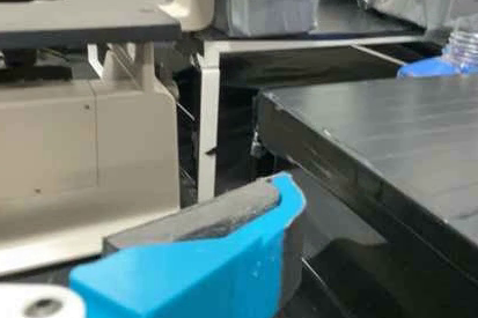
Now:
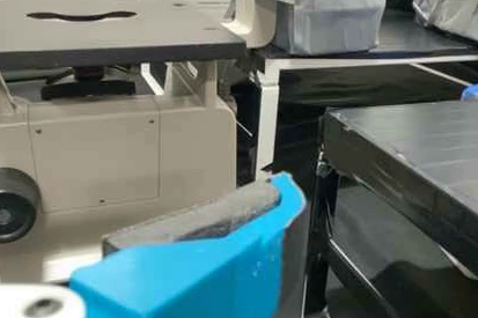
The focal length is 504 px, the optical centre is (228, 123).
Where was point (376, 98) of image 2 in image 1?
[323, 81]
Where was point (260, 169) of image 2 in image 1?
[204, 153]
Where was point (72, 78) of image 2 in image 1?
[2, 63]
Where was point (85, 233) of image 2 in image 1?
[20, 224]
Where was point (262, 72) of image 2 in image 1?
[201, 55]
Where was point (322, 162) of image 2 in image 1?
[257, 143]
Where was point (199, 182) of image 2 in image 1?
[140, 167]
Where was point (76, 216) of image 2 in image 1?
[11, 207]
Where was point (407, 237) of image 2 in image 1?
[348, 215]
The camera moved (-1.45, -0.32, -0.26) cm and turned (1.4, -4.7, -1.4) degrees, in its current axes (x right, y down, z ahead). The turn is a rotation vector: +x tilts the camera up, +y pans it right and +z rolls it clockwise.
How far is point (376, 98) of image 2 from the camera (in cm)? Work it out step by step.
Same point in image 1: (323, 81)
Lens distortion: small
With the camera's turn undone = (323, 81) rotated by (-1.4, 4.7, 1.4) degrees = (367, 96)
Disparity in x = 367 − 376 = -9 px, too small to triangulate
Depth by eye ≈ 80.7 cm
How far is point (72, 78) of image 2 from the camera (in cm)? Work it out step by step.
Same point in image 1: (2, 63)
Lens distortion: small
With the camera's turn undone = (2, 63) rotated by (-1.4, 4.7, 1.4) degrees = (52, 72)
Disparity in x = 52 − 72 = -20 px
Pixels from centre = 52 − 228 = -176 px
Depth = (focal length × move right − pixels from centre × move ahead) ÷ disparity = (504 × (-1.45) − (-176) × (-0.26)) ÷ (-20) = (-730.8 − 45.76) ÷ (-20) = -776.56 ÷ (-20) = 38.8 cm
